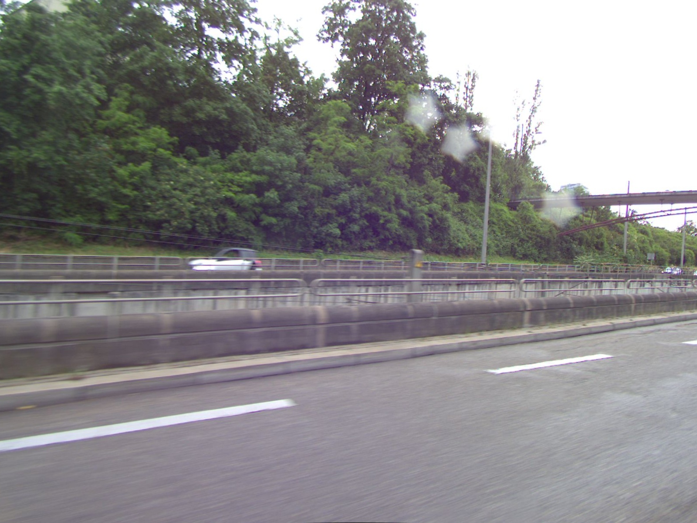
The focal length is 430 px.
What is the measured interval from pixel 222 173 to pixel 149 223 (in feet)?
15.9

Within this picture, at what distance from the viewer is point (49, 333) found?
16.0 ft

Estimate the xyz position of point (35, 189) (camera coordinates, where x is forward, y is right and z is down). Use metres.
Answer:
(20.43, -14.60, -3.22)

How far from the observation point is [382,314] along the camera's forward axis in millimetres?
7325

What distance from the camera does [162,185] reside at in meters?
22.6

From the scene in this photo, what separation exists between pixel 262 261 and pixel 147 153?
1107cm

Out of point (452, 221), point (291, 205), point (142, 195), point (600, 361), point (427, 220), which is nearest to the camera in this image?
point (600, 361)

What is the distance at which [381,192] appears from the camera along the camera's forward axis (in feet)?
104

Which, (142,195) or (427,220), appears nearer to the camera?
(142,195)

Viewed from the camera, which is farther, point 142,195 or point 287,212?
point 287,212

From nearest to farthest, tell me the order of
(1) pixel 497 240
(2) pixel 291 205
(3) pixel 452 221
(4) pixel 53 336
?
(4) pixel 53 336
(2) pixel 291 205
(3) pixel 452 221
(1) pixel 497 240

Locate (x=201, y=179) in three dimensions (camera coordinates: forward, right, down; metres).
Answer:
(23.70, -8.01, -4.28)

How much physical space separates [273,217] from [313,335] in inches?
769

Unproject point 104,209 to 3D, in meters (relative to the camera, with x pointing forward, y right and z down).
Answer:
(21.91, -12.24, -2.51)

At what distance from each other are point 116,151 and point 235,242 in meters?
7.42

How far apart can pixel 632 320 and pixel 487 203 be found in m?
33.2

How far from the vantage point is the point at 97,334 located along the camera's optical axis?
5.08 meters

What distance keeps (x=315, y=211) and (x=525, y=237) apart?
24.0 meters

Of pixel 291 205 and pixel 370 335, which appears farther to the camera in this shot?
pixel 291 205

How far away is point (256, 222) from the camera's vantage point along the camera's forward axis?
88.9ft

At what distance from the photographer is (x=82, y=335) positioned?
4.99 m

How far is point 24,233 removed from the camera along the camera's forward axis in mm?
20394

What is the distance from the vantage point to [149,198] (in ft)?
73.9
